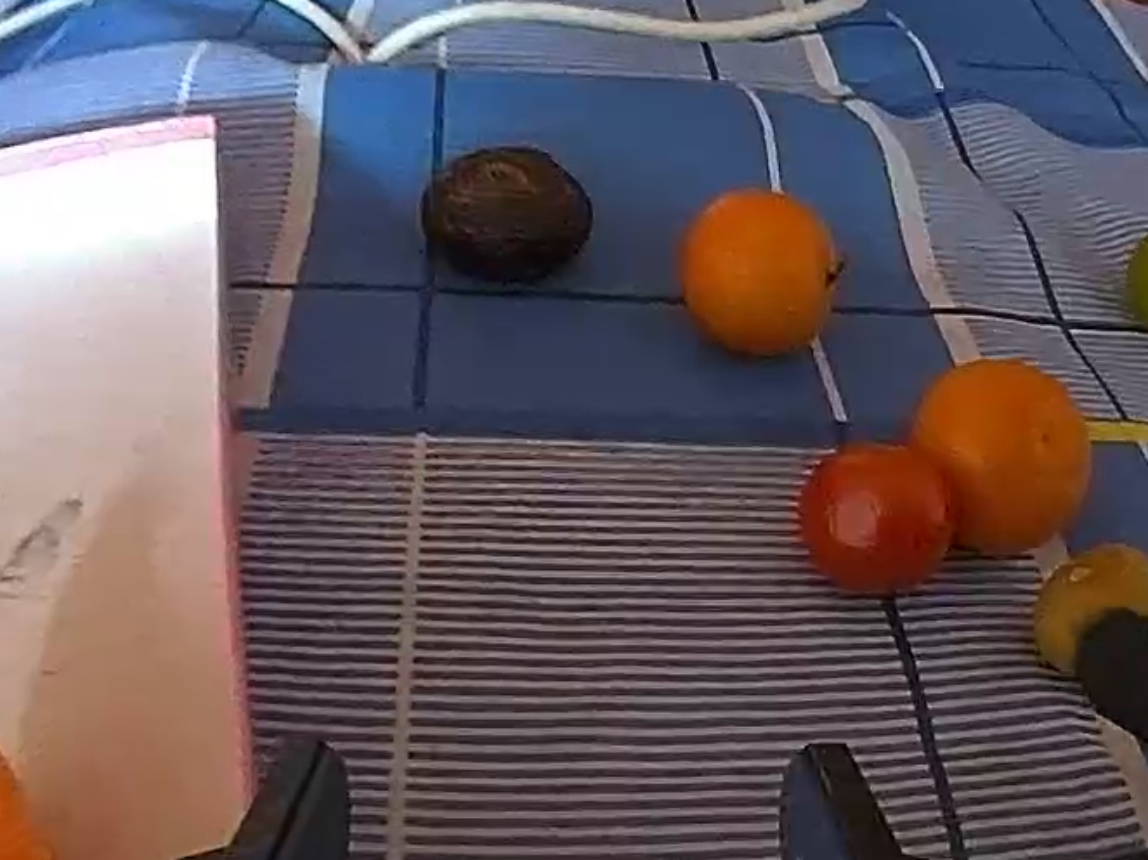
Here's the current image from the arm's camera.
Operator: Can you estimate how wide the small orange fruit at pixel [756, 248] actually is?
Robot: Approx. 1.5 inches
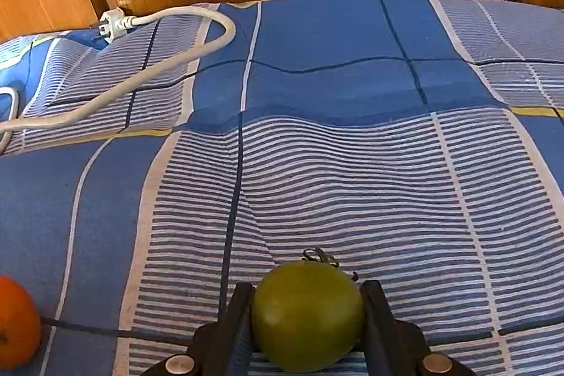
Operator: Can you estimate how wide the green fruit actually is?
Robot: Approx. 1.3 inches
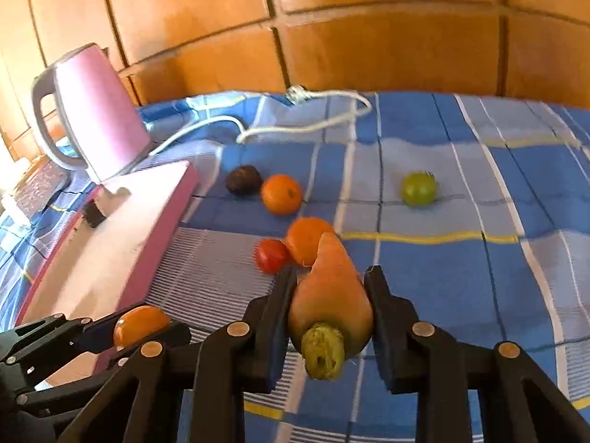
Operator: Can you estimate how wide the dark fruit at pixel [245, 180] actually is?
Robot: Approx. 1.6 inches
